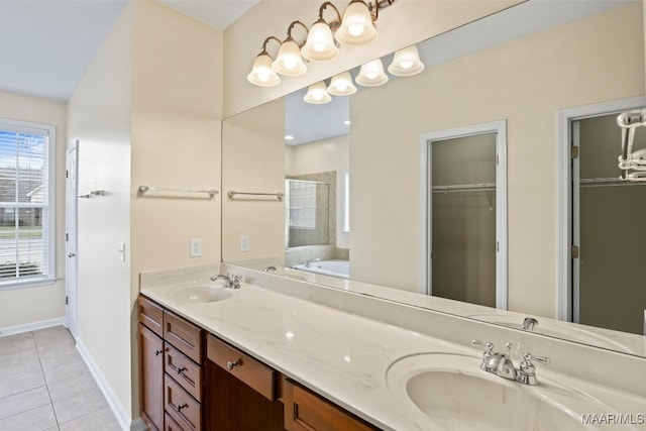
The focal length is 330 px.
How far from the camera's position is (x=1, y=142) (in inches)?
138

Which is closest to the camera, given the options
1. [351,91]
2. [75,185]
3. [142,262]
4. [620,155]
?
[620,155]

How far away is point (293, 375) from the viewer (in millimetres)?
987

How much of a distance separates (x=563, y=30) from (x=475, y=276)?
83 cm

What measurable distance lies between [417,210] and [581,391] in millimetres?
762

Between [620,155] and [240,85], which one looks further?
[240,85]

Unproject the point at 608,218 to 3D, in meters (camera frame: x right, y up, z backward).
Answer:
(0.81, -0.01, -0.93)

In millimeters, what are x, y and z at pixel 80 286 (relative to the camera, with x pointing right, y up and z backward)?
(-2310, -672, -3125)

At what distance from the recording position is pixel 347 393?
87cm

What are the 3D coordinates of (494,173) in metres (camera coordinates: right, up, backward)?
(0.60, 0.15, -1.16)

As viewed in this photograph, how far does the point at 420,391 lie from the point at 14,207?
4540 mm

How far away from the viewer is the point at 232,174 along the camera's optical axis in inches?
94.7

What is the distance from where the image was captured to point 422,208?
1365mm

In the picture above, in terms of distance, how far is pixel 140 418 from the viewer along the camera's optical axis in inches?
79.2

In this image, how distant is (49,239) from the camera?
3816 millimetres

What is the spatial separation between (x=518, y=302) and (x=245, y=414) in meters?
1.31

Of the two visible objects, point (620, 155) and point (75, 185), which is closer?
point (620, 155)

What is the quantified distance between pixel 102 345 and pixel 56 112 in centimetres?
291

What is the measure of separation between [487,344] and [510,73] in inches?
35.0

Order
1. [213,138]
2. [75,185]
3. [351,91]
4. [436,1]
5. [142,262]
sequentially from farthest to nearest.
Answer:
1. [75,185]
2. [213,138]
3. [142,262]
4. [351,91]
5. [436,1]

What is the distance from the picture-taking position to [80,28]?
2.32 meters

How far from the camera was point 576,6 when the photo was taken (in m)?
0.96
